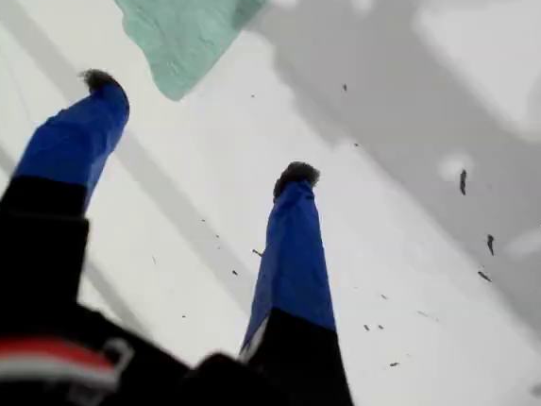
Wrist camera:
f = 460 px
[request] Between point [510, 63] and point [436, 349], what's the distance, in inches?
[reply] 5.6 in
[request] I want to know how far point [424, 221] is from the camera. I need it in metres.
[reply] 0.204 m
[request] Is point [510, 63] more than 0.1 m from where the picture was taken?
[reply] Yes
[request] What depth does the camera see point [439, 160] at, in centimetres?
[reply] 18.8 cm
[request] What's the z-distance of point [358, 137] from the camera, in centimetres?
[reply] 20.2 cm
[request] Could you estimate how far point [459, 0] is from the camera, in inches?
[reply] 6.3 in
